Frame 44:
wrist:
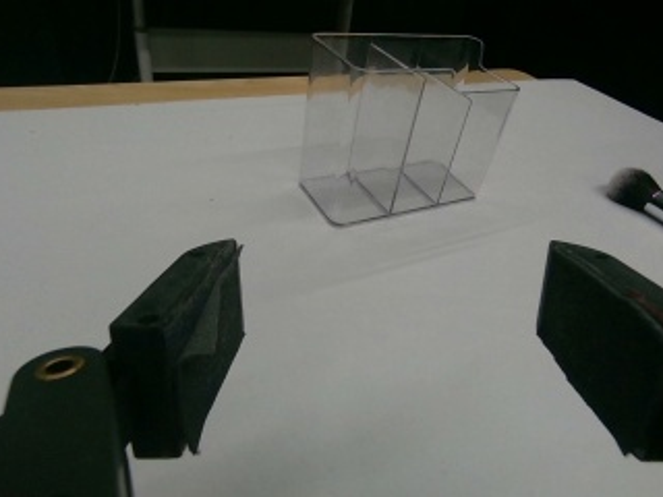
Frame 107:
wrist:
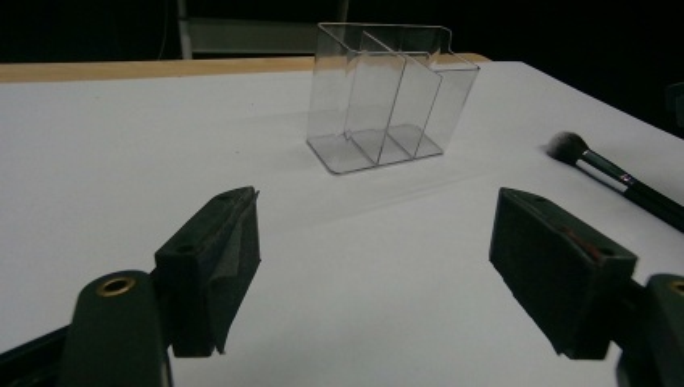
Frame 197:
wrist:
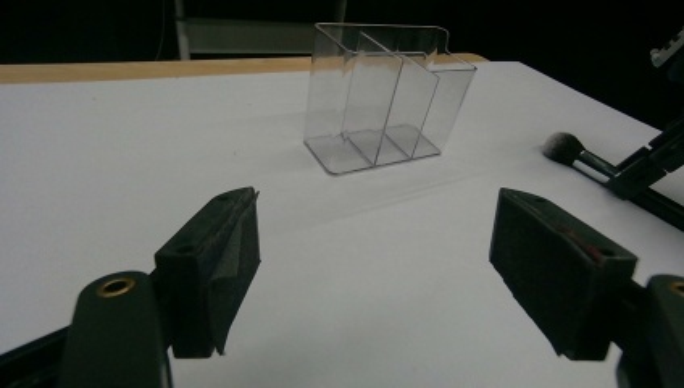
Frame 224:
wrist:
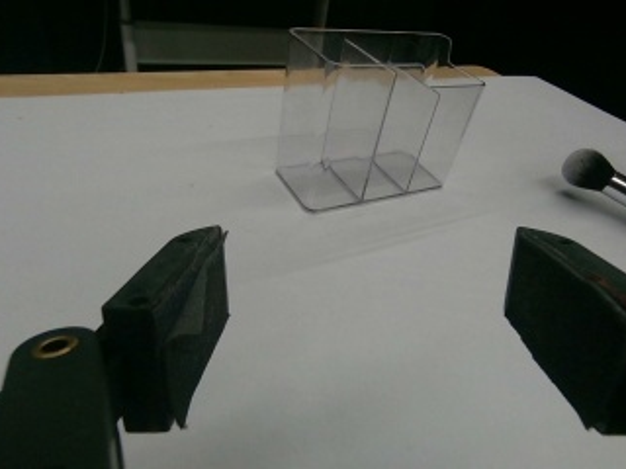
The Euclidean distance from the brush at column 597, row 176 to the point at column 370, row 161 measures 20 centimetres.
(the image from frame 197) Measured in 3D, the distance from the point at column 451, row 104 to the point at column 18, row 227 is 31 centimetres.
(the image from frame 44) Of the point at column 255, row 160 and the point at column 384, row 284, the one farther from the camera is the point at column 255, row 160.
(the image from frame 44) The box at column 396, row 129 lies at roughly 26 centimetres from the camera.
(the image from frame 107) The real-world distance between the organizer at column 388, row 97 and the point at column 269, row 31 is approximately 159 centimetres.
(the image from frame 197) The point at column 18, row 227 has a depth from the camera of 20 centimetres.
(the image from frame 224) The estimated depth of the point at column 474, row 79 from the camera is 29 centimetres.
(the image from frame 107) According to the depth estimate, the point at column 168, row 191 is 24 centimetres from the camera.
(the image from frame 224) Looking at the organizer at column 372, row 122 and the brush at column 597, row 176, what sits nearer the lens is the organizer.
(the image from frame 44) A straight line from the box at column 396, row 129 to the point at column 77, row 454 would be 24 centimetres long.
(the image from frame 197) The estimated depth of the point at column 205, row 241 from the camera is 7 centimetres.
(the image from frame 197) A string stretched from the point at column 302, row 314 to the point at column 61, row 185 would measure 18 centimetres.
